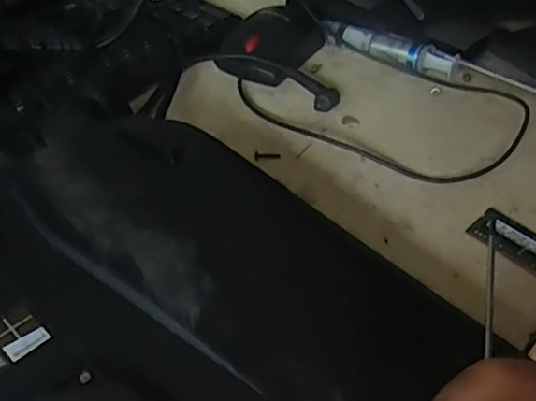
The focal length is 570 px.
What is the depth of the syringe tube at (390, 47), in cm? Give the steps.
Opposite edges: (325, 25), (457, 69)
Real span ≈ 11.7 cm
Apparent span = √((457 - 325)² + (69 - 25)²) = 139 px
Distance = focal length · real span / apparent span = 570 · 11.7 / 139 = 48.0 cm
